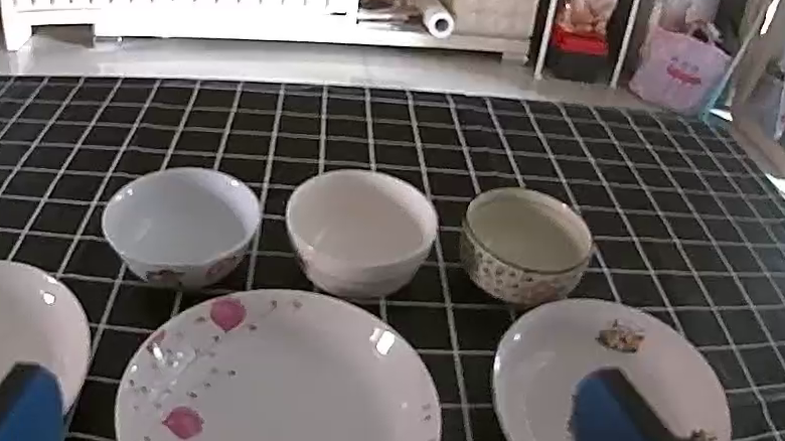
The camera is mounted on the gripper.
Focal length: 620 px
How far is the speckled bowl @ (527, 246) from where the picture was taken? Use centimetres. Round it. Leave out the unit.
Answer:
39
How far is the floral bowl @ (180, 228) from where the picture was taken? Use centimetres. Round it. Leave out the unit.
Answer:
40
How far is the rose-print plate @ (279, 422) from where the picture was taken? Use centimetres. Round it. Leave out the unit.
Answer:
30
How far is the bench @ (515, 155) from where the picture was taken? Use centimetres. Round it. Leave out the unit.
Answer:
54
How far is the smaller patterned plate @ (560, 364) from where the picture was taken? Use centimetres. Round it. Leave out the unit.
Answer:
33
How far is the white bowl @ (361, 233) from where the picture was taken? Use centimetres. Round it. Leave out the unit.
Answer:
40
